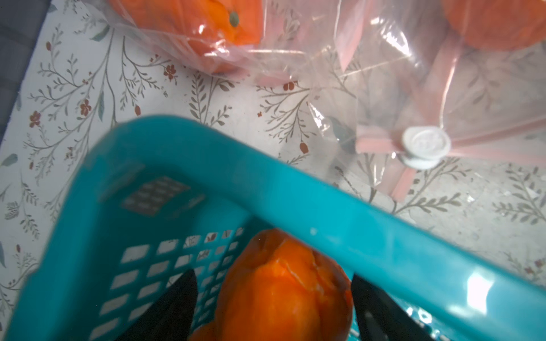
Point <353, 95> sits deeper in the scene than point <200, 45>, by 3.1 cm.
The depth gap between the orange at <283, 295> and the farther point <60, 195> is 12.2 cm.
The white slider at <425, 144> is at a depth of 7.6 cm.
Relative to the camera, point <437, 196> sits at a depth of 12.6 cm.
Point <422, 324> lies at roughly 12.0 cm from the camera.
The distance of the orange at <283, 295> from the white slider at <425, 144> is about 8.2 cm.
The distance of point <60, 195> from point <200, 45> is about 22.6 cm.
Point <319, 257> and point <489, 222> differ in depth, and the closer of them is point <319, 257>.
